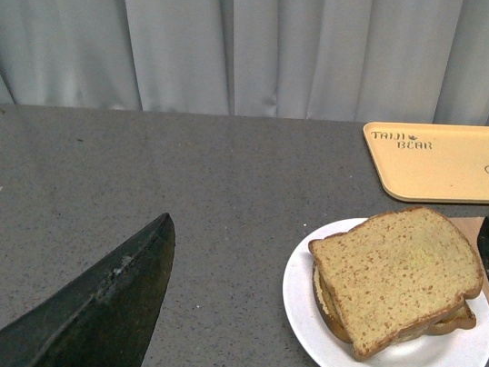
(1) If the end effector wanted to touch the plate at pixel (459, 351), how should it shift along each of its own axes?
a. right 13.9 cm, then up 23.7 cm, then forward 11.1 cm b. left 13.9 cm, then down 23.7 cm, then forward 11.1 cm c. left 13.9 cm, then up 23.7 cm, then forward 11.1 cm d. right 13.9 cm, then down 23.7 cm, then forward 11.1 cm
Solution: d. right 13.9 cm, then down 23.7 cm, then forward 11.1 cm
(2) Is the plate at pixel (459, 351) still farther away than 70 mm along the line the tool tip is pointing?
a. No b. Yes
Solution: b. Yes
